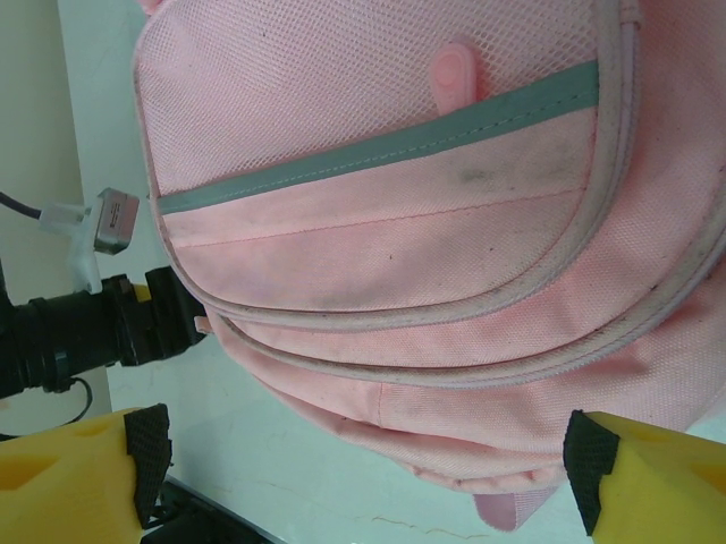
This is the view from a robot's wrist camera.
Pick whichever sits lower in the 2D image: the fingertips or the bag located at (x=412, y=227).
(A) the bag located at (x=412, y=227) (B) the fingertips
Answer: B
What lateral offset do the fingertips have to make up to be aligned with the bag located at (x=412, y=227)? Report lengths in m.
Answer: Right: 0.014 m.
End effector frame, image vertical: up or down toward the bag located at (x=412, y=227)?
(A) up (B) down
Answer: A
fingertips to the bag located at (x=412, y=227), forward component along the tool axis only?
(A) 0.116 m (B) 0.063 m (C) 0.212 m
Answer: B
